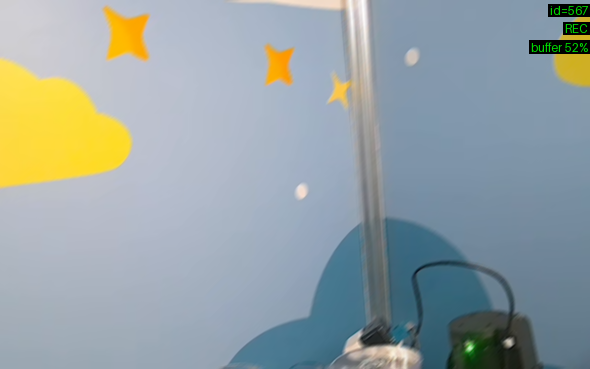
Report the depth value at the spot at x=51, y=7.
61.8 centimeters
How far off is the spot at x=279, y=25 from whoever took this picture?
85.1 centimeters
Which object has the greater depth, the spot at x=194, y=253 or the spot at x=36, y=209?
The spot at x=194, y=253
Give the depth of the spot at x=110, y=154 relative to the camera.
65.5 centimeters
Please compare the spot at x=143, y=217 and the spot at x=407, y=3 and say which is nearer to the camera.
The spot at x=143, y=217
